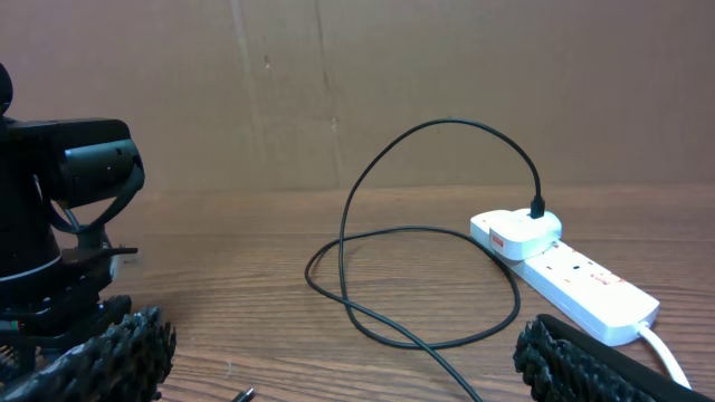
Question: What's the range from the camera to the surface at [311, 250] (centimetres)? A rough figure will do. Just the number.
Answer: 48

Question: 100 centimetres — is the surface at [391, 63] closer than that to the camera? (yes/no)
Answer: Yes.

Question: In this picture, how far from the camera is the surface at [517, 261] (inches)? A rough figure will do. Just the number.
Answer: 15

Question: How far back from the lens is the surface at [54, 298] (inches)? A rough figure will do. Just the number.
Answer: 10

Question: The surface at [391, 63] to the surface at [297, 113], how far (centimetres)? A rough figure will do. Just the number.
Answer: 18

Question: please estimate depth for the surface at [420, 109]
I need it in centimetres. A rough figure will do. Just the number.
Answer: 57

